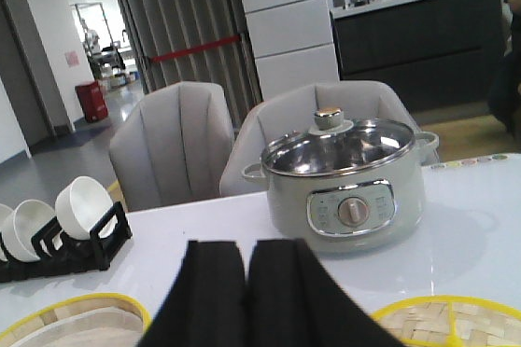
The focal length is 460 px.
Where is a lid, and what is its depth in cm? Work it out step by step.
Location: (339, 145)
Edge pixels: (272, 142), (414, 142)
Size in the image = 414 - 272 = 142 px
Real size ≈ 22.8 cm
Distance from the camera = focal length * real size / size in the image = 460 * 22.8 / 142 = 73.9 cm
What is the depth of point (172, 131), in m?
1.703
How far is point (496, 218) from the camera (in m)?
0.687
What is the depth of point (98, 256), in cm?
78.9
